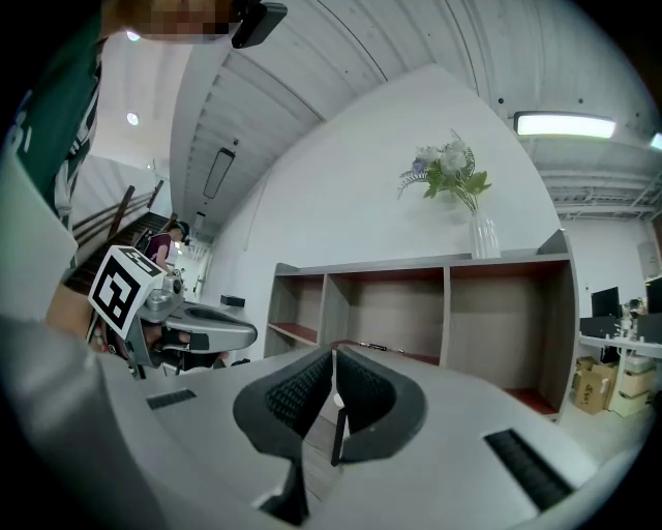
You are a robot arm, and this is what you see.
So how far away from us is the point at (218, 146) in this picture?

1.46m

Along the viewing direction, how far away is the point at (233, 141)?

1.42m

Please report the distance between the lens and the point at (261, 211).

1.44m

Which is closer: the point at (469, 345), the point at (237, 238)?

The point at (469, 345)

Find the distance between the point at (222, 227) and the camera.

3.20m

